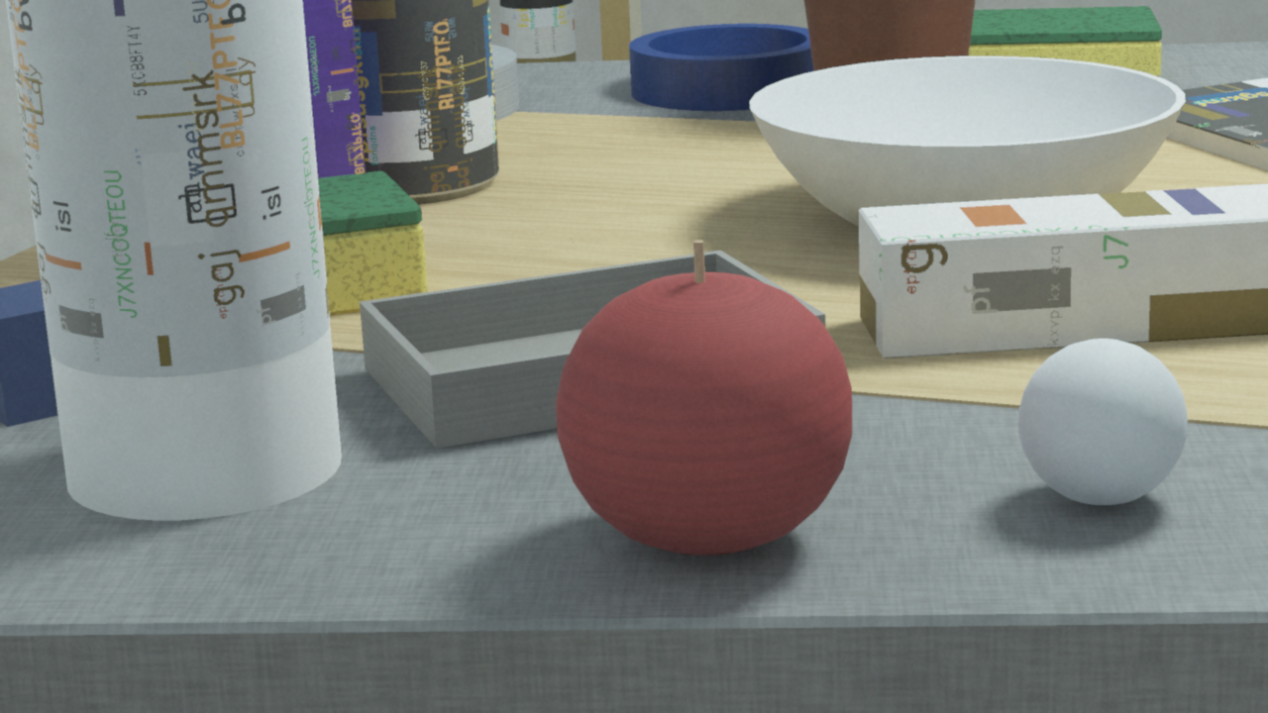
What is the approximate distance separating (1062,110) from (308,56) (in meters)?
0.291

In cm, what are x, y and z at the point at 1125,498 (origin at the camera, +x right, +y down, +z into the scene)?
(12.4, 3.6, 59.0)

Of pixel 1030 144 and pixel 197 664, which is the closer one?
pixel 197 664

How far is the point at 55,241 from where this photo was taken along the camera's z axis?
0.607m

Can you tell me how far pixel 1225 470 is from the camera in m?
0.621

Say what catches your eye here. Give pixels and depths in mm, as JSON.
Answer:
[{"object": "sponge", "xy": [1072, 36], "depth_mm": 1103}]

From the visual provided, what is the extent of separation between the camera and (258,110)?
59.8 centimetres

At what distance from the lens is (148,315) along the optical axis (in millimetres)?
602

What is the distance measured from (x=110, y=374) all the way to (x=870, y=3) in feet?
1.529

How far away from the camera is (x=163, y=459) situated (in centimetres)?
61.4

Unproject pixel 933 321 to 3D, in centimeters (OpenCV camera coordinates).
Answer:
(9.2, -1.1, 71.6)

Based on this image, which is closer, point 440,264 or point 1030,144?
point 1030,144

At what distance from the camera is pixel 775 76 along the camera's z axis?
3.541 feet

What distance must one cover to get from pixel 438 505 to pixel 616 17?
326.3cm

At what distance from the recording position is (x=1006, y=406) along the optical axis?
67.6cm

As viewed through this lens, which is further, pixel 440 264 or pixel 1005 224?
pixel 440 264

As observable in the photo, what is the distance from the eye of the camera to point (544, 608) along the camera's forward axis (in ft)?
1.821
